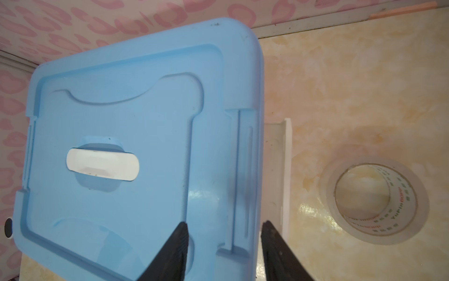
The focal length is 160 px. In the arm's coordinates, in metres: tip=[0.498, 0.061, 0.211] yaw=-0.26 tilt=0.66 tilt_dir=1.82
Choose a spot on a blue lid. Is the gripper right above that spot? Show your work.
Blue lid: at (161, 97)
Where the gripper would land: (231, 219)
Offset right in the image ~ -0.066 m
Offset up in the image ~ 0.092 m
Image right, in the arm's axes = (cos(yaw), sin(yaw)) = (cos(-0.26), sin(-0.26)) = (0.966, -0.257)
Image up, in the arm's axes = (-sin(yaw), cos(yaw)) = (0.257, 0.966)
Move = offset right * image right + offset up * image up = -0.066 * (0.966, -0.257) + 0.092 * (0.257, 0.966) = (-0.040, 0.106) m
Target = tip + move = (0.498, 0.061) + (-0.040, 0.106) = (0.458, 0.167) m
Length of the move = sqrt((-0.040)**2 + 0.106**2) = 0.113 m
Lined up (within 0.02 m)? 0.113 >= 0.02, so no
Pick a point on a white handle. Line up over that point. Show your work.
White handle: at (103, 164)
Where the gripper would land: (231, 219)
Offset right in the image ~ -0.136 m
Offset up in the image ~ 0.035 m
Image right, in the arm's axes = (cos(yaw), sin(yaw)) = (cos(-0.26), sin(-0.26)) = (0.966, -0.257)
Image up, in the arm's axes = (-sin(yaw), cos(yaw)) = (0.257, 0.966)
Move = offset right * image right + offset up * image up = -0.136 * (0.966, -0.257) + 0.035 * (0.257, 0.966) = (-0.122, 0.069) m
Target = tip + move = (0.498, 0.061) + (-0.122, 0.069) = (0.376, 0.130) m
Length of the move = sqrt((-0.122)**2 + 0.069**2) = 0.140 m
Lined up before the move (within 0.02 m)? 0.140 >= 0.02, so no
